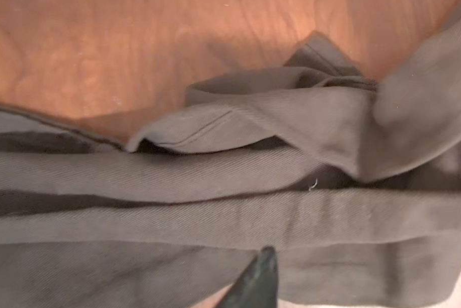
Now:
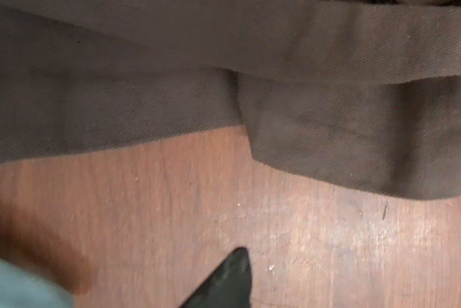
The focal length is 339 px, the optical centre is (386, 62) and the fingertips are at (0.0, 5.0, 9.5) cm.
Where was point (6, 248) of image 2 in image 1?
out of view
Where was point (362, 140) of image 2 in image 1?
[357, 267]
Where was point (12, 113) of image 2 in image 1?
out of view
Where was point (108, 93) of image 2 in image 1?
[167, 272]
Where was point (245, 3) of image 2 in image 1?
[247, 207]
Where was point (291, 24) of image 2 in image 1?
[284, 213]
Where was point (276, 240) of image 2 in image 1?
out of view
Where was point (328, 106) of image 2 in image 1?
[325, 250]
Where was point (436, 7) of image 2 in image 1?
[386, 191]
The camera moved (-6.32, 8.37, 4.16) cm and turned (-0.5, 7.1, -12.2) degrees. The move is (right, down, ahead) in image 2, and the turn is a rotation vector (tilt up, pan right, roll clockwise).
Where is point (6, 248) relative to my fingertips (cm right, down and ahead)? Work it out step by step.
Match in image 1: out of view, so can't triangulate
Depth by eye ~ 16.5 cm
Right of the camera ~ -18.6 cm
Down from the camera ~ 8.5 cm
Offset = (right, down, depth) - fingertips = (-18.6, 8.5, 16.5) - (0.0, 5.0, 9.5) = (-18.6, 3.5, 7.0) cm
Between the fingers? no
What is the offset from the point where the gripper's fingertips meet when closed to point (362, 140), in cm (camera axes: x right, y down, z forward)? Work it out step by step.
Match in image 1: (357, 267)
Lens distortion: small, but non-square pixels can throw off triangulation
Depth by eye ~ 18.9 cm
Right of the camera ~ -1.3 cm
Down from the camera ~ 4.1 cm
Offset = (right, down, depth) - fingertips = (-1.3, 4.1, 18.9) - (0.0, 5.0, 9.5) = (-1.3, -0.9, 9.4) cm
Between the fingers? no
